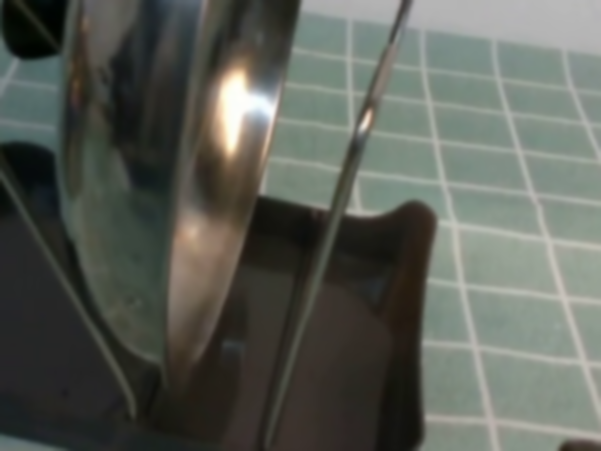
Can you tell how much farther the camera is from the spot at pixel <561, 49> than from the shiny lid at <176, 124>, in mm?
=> 419
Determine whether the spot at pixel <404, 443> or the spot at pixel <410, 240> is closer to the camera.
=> spot at pixel <404, 443>
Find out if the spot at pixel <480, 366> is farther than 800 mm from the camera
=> no
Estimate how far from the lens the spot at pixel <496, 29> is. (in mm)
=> 615
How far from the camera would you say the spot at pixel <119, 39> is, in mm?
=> 203
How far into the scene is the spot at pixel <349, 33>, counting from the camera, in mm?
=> 588
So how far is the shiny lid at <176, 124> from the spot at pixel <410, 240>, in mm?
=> 216
